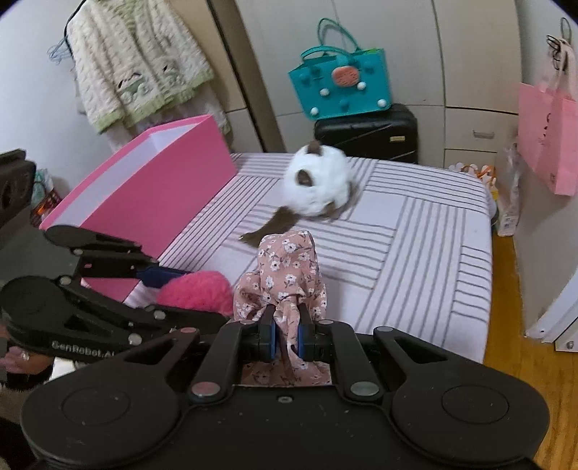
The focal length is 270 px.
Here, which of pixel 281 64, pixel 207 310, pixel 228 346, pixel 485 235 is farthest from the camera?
pixel 281 64

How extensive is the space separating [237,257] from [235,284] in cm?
3.7

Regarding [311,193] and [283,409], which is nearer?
[283,409]

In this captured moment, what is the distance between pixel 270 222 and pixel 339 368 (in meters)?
0.245

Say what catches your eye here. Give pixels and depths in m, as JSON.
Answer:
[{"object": "floral pink garment", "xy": [285, 275], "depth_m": 0.138}, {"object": "striped bed", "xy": [415, 246], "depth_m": 0.237}, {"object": "open pink box", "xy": [145, 188], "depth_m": 0.290}, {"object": "pink fluffy plush", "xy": [197, 291], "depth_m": 0.170}]

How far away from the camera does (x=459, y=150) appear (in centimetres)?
88.3

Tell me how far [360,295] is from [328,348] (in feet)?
0.447

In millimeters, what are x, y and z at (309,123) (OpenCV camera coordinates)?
(102, -524, 1022)

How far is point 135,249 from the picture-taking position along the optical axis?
0.650 ft

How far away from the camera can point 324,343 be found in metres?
0.093

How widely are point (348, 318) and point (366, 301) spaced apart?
0.071 feet

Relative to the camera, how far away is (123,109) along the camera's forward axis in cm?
76.4

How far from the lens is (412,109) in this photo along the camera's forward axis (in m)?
0.842

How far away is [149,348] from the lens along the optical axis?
7.5 centimetres

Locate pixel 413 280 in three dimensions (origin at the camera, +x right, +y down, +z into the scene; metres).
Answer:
(0.112, 0.026, 0.213)

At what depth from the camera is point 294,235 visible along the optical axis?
15.0 cm

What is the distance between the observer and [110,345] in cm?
10.3

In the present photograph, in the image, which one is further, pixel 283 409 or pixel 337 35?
pixel 337 35
